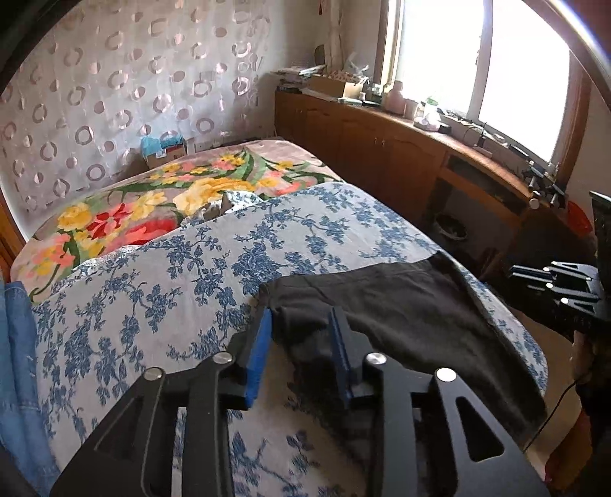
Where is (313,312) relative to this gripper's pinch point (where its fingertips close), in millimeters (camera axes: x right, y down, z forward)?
(11, 9, 56)

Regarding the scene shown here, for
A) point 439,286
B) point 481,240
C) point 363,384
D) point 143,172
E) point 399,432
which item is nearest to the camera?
point 399,432

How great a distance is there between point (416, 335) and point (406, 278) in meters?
0.068

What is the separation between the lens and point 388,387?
0.200ft

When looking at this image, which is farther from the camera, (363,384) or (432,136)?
(432,136)

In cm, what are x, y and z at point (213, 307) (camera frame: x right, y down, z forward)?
(-8.1, 4.6, 20.8)

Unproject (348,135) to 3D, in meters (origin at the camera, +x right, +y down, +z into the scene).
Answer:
(0.312, -0.791, 1.363)

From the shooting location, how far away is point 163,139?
1368mm

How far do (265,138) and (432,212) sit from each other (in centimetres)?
142.5

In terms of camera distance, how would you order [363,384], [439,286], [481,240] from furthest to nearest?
1. [481,240]
2. [439,286]
3. [363,384]

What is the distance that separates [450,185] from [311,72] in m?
1.309

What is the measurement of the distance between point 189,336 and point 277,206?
8.20 inches

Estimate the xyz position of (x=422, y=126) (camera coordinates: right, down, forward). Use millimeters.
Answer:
(676, -726, 1031)

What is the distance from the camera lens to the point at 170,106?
124.9cm

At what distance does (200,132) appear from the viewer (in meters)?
1.506

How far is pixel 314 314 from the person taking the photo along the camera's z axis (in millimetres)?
184

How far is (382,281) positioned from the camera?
0.755 feet

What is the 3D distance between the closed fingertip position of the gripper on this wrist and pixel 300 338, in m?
0.050

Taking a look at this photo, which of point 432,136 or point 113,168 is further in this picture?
point 113,168

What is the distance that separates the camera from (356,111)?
4.033 ft

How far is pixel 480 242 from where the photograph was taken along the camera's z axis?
3.883 feet

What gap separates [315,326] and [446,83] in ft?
5.819

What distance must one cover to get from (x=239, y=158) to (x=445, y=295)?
107.6 cm

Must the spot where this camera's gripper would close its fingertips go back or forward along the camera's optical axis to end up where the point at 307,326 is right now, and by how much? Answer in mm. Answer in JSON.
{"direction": "forward", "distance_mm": 47}

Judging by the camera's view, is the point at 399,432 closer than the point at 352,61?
Yes

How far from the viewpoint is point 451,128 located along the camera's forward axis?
1.070 m

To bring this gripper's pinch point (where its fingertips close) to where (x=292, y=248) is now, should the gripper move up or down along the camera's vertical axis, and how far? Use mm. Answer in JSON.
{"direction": "up", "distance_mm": 45}
